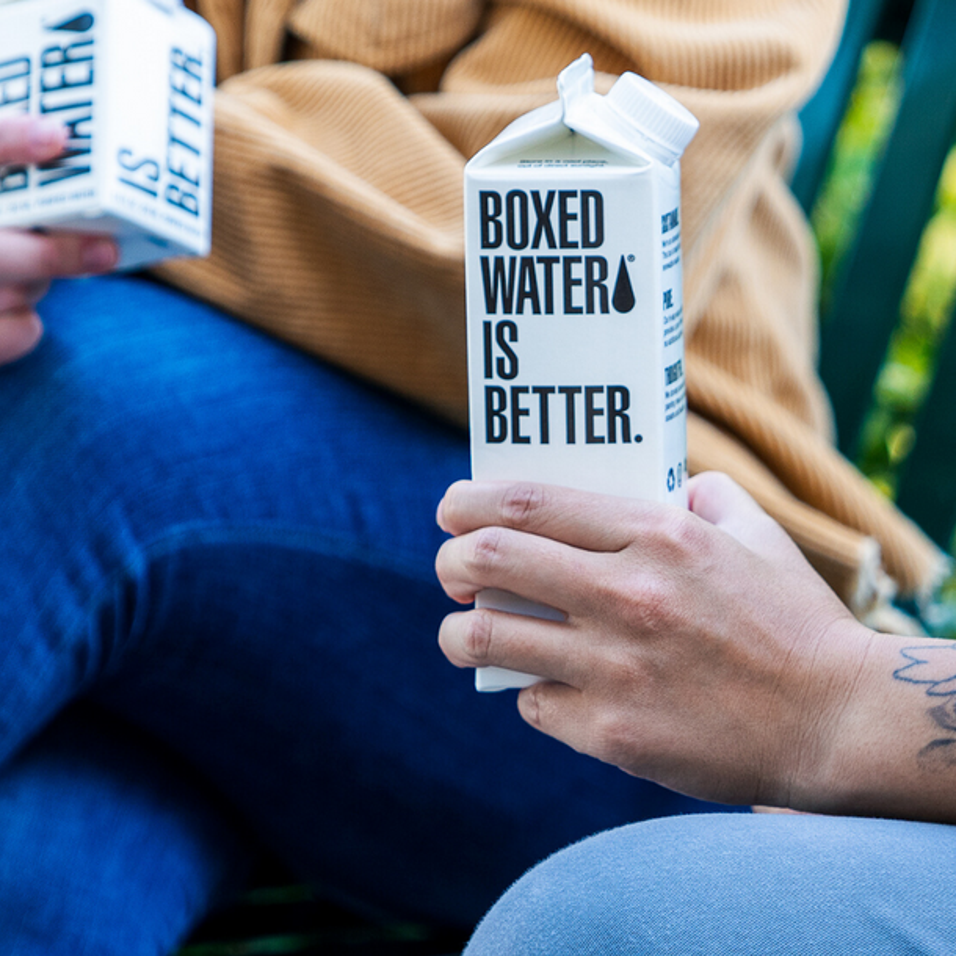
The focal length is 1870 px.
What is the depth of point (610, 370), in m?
0.619
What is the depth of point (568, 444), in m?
0.629
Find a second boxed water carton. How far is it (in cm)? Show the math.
Position in the image: (579, 298)
Edges: (532, 680), (590, 61)
Size in the image = sqrt((590 - 532)**2 + (680 - 61)**2) = 622 px
Actual size ~ 20.5 cm
Distance = focal length * actual size / size in the image = 1870 * 20.5 / 622 = 61.6 cm
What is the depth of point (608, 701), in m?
0.648
